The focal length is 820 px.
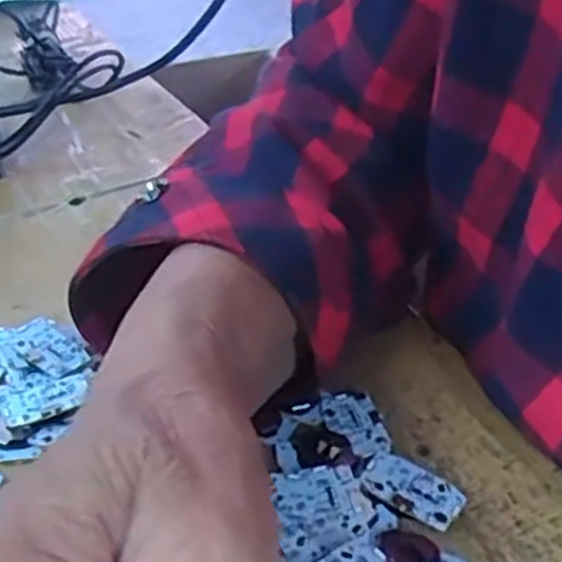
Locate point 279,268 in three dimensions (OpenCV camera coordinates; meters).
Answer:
(-0.001, -0.004, 0.249)

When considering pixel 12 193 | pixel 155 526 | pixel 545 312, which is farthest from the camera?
pixel 12 193

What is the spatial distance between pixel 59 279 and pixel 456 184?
17.9 cm

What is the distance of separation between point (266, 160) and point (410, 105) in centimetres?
6.0

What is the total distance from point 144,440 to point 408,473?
12.3 centimetres

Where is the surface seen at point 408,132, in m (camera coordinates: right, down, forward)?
(0.047, -0.055, 0.312)

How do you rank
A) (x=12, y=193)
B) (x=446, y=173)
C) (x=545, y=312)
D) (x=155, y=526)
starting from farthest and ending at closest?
1. (x=12, y=193)
2. (x=446, y=173)
3. (x=545, y=312)
4. (x=155, y=526)

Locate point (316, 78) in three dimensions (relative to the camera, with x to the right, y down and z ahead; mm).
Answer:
(14, -80, 329)

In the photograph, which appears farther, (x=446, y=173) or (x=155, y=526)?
(x=446, y=173)

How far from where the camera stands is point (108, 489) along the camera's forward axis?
0.146 meters

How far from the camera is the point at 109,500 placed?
0.144 m

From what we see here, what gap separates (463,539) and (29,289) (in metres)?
0.213

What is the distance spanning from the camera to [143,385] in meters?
0.184

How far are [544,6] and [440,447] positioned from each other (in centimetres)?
13.9

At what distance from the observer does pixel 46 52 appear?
55.8cm

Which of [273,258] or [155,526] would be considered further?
[273,258]

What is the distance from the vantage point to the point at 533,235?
0.793 ft

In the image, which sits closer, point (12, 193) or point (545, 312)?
point (545, 312)

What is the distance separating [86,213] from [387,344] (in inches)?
7.03

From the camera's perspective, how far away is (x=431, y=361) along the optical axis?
314mm

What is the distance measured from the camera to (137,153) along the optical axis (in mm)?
476

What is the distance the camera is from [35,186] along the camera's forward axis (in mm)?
439

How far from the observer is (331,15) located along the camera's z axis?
12.78 inches
